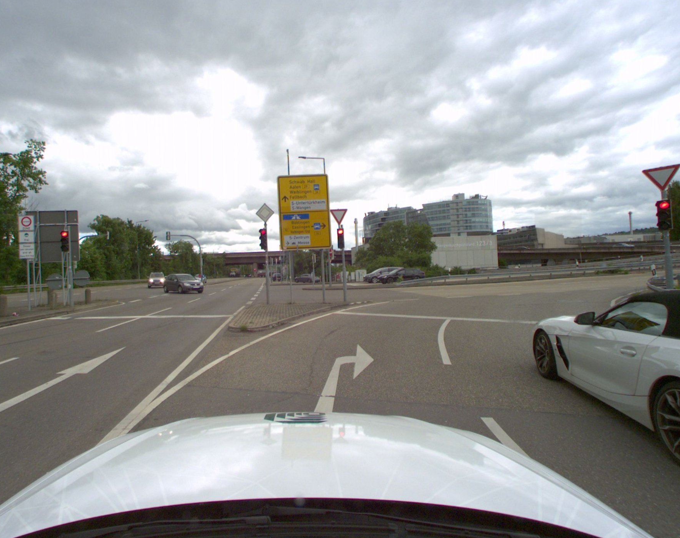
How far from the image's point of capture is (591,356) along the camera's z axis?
440 centimetres

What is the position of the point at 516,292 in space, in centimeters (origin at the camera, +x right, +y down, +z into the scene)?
(920, 126, 2153)

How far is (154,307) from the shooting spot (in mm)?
15926

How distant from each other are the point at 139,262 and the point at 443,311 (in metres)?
64.0

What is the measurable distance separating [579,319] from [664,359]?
1152mm

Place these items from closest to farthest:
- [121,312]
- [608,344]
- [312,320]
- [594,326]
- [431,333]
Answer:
[608,344] → [594,326] → [431,333] → [312,320] → [121,312]

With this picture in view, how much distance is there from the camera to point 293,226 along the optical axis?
1630cm

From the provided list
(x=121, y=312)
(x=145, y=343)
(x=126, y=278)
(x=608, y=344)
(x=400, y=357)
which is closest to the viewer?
(x=608, y=344)

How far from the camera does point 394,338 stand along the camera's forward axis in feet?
28.2

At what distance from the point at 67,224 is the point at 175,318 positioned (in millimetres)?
8807

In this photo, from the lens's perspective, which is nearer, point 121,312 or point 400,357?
point 400,357

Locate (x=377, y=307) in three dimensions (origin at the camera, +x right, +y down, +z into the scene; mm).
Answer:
(1334, 1489, 15011)

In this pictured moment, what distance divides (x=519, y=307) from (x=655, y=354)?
11.7m

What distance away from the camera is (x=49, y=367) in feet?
18.6

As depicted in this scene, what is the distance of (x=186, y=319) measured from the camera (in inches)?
466

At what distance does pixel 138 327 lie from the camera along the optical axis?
10078 millimetres

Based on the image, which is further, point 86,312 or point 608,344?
point 86,312

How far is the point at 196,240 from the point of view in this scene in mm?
44132

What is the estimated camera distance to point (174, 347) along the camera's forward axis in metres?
7.30

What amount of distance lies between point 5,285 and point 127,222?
3412 centimetres

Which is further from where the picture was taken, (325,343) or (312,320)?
(312,320)

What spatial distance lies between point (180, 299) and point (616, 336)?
813 inches

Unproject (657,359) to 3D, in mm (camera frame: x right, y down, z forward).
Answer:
(2547, 726, 3441)
